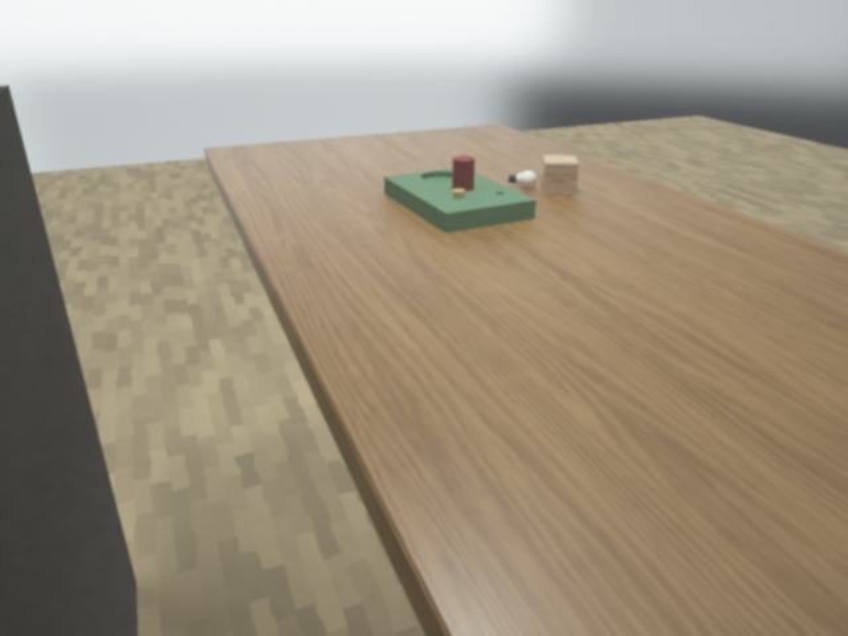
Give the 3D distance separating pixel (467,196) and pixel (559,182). 147 mm.
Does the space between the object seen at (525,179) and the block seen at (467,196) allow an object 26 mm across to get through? Yes.
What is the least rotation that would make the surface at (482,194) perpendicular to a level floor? 90 degrees.
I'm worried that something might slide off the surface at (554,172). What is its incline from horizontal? 90 degrees.
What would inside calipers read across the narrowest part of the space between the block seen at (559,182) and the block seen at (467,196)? 64 mm.
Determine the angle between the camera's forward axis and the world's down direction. 64 degrees.
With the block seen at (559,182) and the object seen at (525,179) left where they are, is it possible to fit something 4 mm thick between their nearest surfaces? Yes.
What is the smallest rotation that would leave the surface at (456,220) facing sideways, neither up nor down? 0 degrees.
